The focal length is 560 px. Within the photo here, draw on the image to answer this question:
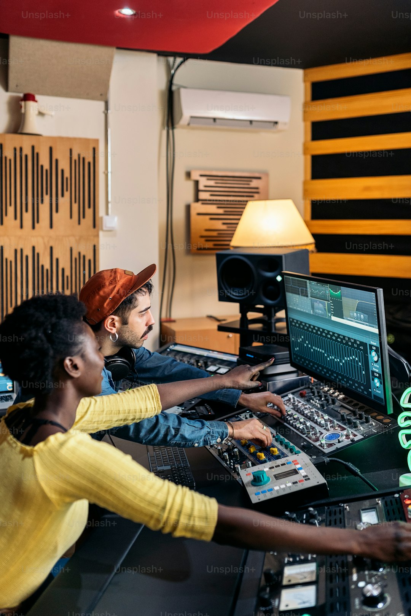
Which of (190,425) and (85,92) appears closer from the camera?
(190,425)

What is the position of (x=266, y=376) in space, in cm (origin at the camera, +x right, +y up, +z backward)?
(23, -26, -213)

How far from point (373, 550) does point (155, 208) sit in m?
3.21

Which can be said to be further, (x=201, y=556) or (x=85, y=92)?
(x=85, y=92)

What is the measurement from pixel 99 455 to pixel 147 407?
1.76ft

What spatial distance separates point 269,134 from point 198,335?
5.93 feet

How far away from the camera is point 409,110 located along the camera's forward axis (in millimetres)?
4094

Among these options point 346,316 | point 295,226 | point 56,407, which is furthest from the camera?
point 295,226

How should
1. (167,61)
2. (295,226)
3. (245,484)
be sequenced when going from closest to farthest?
(245,484), (295,226), (167,61)

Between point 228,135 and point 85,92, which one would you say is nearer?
point 85,92

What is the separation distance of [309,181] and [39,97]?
7.29ft

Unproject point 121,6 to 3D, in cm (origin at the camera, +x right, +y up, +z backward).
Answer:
(-42, 151, -278)

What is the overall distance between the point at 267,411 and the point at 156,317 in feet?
7.52

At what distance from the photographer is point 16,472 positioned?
40.3 inches

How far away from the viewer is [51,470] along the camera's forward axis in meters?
0.98

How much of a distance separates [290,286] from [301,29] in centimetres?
232

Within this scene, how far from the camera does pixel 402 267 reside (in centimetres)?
418

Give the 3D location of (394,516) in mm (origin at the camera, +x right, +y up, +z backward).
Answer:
(392, -432, -1150)

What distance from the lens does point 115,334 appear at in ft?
6.43

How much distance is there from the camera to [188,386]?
5.97 feet

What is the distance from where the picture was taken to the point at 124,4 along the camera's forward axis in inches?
108

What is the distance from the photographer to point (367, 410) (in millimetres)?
1705

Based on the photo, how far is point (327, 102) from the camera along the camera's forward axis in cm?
444
